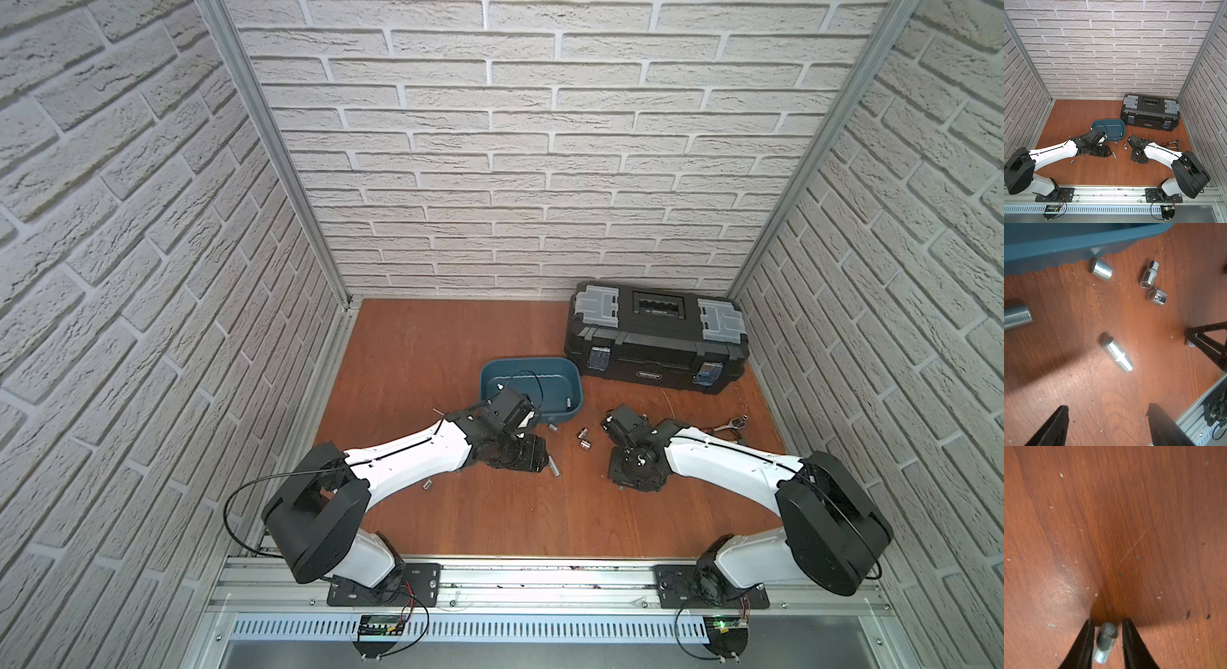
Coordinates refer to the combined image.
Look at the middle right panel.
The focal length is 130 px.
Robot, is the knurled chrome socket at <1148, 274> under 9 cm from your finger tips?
Nope
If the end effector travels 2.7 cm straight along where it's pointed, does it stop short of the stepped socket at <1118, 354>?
Yep
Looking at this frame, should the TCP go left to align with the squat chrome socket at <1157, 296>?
Nope
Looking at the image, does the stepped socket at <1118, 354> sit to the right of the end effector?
Yep
